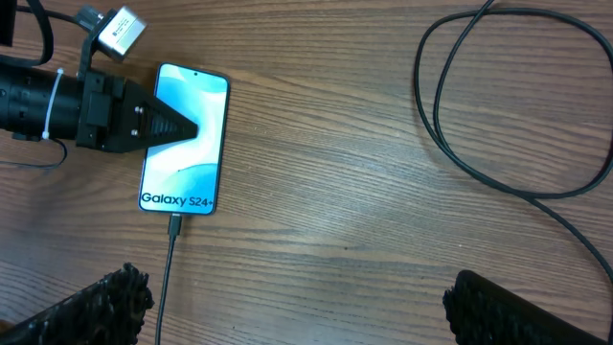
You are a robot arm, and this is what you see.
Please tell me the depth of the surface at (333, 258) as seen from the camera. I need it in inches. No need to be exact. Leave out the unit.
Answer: 12
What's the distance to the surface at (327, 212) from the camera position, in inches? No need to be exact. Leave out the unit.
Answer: 13
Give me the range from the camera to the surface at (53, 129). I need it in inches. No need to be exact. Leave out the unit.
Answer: 10
